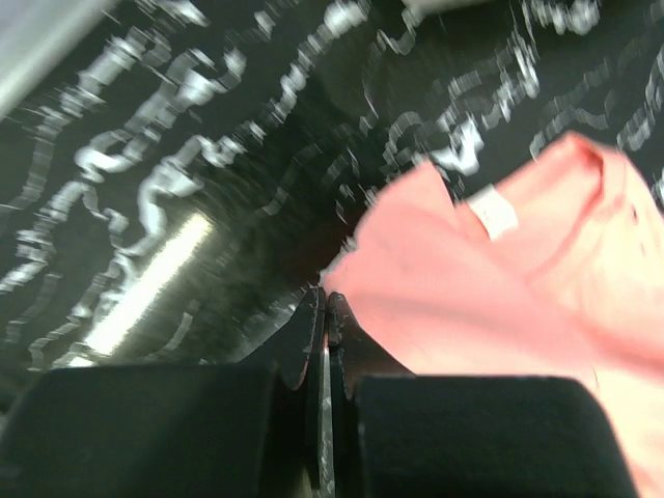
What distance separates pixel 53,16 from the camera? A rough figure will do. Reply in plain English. It's about 24cm away.
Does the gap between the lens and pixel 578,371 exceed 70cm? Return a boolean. False
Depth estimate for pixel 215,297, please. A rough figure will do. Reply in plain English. Maybe 26cm.
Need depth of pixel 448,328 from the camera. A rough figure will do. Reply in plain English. Looks like 24cm.
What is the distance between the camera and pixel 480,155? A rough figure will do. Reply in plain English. About 29cm from the camera.
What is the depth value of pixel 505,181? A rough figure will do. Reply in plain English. About 30cm.
